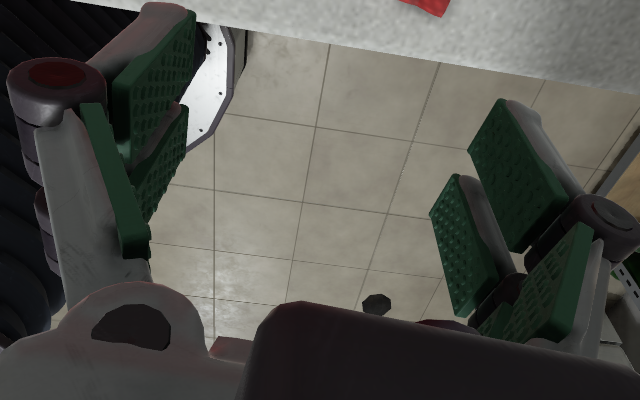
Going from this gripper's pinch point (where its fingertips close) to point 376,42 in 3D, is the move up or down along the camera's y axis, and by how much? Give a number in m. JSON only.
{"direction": "up", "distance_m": 0.077}

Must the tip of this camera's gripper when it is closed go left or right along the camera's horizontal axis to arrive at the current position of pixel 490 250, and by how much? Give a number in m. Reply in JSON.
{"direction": "right", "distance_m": 0.046}

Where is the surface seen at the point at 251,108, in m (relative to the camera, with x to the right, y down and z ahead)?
(-0.200, -0.267, 1.273)

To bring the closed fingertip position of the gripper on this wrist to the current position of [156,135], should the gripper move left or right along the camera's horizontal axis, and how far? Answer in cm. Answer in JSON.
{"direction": "left", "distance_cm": 4.9}

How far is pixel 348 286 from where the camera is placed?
5.848ft

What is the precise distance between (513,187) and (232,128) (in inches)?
49.67

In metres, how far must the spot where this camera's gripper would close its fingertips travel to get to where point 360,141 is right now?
1.218

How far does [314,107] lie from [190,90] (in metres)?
0.408

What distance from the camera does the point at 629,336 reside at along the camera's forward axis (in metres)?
1.715

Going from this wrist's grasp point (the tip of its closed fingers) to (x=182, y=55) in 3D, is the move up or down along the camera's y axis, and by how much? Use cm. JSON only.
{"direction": "up", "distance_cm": 2.1}

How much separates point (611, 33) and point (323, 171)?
1.168 m

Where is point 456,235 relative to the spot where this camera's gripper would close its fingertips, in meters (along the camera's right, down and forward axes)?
(0.040, 0.029, 0.005)

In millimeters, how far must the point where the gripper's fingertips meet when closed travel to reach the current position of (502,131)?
50

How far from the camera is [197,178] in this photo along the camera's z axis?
4.736ft

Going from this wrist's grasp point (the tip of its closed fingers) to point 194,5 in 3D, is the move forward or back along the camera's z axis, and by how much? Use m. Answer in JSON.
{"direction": "forward", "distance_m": 0.116}

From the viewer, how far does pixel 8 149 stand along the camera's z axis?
0.410m

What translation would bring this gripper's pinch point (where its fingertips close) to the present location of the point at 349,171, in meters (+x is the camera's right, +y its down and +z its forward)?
(0.092, -0.075, 1.275)

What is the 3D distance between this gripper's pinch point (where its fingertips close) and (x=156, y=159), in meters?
0.051

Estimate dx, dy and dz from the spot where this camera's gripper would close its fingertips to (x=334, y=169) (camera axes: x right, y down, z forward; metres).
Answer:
(0.044, -0.081, 1.271)

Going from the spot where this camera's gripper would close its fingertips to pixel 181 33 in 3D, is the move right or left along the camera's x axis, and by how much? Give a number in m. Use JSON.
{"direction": "left", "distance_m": 0.038}
